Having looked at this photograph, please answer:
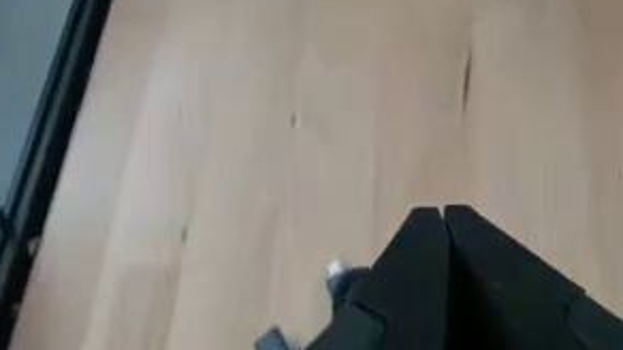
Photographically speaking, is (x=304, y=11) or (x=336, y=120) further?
(x=304, y=11)

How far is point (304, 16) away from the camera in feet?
1.235

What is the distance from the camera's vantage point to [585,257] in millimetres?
261

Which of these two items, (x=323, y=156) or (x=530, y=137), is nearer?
(x=530, y=137)

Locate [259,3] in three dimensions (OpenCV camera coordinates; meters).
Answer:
(-0.029, -0.099, 0.396)

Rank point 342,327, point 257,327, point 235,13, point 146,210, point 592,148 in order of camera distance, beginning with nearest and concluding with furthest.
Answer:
point 342,327 → point 592,148 → point 257,327 → point 146,210 → point 235,13

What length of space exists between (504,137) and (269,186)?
11.5cm

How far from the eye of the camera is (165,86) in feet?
1.307

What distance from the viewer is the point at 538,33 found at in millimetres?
309

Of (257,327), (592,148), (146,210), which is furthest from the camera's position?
(146,210)

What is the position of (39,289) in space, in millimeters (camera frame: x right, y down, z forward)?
(-138, 57, 374)

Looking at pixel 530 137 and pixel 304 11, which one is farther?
pixel 304 11

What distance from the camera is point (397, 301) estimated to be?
7.3 cm

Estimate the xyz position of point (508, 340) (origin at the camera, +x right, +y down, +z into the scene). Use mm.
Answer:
(20, 17, 69)

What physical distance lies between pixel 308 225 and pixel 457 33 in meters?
0.117

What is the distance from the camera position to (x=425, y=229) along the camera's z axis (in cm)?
9.5

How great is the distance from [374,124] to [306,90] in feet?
0.152

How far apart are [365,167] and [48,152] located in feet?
0.641

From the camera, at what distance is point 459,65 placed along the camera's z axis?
321mm

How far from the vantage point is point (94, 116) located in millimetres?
413

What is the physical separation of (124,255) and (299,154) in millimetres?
102

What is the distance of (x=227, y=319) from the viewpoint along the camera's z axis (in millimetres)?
319

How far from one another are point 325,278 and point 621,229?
12.5 centimetres
